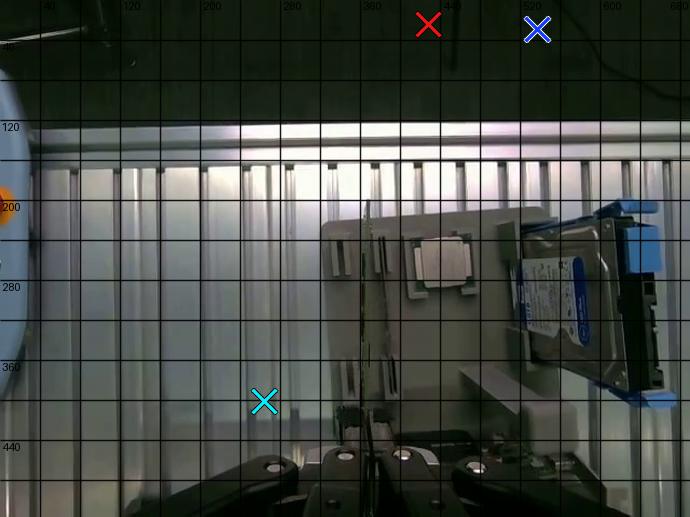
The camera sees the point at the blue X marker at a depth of 50.6 inches.
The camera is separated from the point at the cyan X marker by 15.2 inches.
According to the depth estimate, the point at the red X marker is 49.9 inches from the camera.
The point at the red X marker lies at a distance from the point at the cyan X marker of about 49.8 inches.
